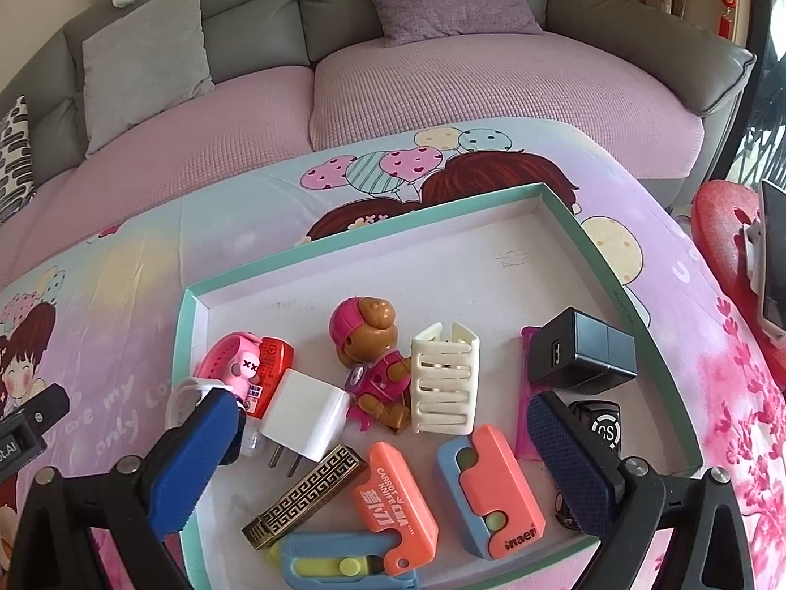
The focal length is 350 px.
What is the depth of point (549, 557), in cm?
12.7
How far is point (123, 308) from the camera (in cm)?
28.4
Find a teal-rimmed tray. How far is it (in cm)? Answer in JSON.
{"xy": [542, 253], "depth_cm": 23.9}
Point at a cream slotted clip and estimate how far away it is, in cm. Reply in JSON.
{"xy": [445, 379], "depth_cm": 15.6}
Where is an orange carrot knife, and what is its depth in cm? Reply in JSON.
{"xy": [395, 505], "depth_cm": 14.6}
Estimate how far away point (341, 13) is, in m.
0.677
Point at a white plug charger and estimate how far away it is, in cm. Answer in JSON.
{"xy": [305, 419], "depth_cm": 17.3}
